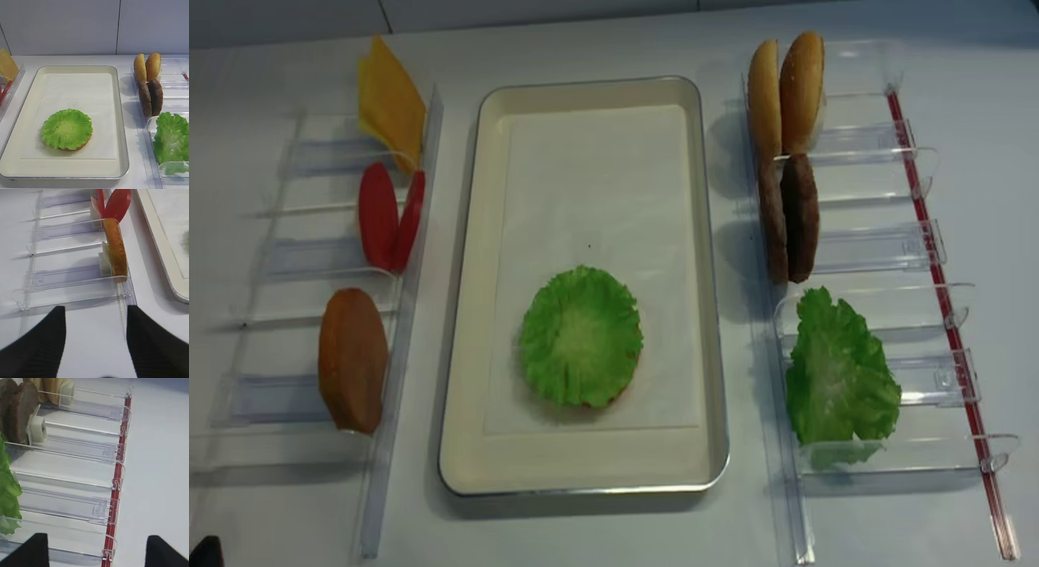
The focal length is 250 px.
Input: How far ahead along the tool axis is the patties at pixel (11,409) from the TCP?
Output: 226mm
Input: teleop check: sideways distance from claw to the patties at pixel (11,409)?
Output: left by 107mm
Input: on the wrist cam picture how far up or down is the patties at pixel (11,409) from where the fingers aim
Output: up by 50mm
